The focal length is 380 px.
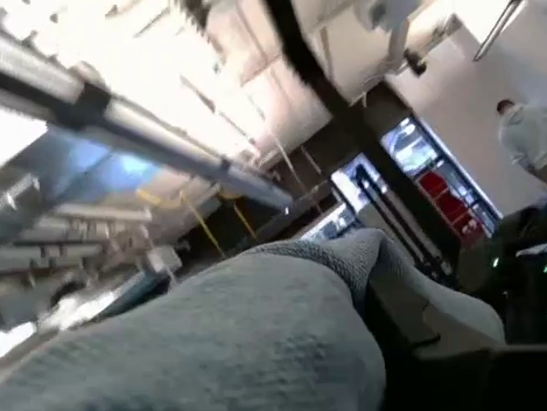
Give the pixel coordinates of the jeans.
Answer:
[322,288]

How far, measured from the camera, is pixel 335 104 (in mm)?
613

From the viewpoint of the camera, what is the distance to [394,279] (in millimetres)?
83

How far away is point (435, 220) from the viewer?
564 mm

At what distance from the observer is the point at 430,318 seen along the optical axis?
64mm

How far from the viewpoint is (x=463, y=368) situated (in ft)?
0.133

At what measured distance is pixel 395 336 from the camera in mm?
62

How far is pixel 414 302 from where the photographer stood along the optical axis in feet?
0.233
